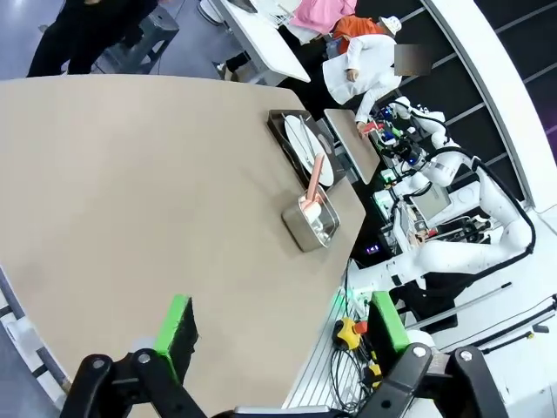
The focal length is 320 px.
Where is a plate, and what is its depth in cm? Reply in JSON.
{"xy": [292, 124], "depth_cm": 96.0}
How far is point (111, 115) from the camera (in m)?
0.410
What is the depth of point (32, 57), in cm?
114.6
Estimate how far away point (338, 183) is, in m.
1.146
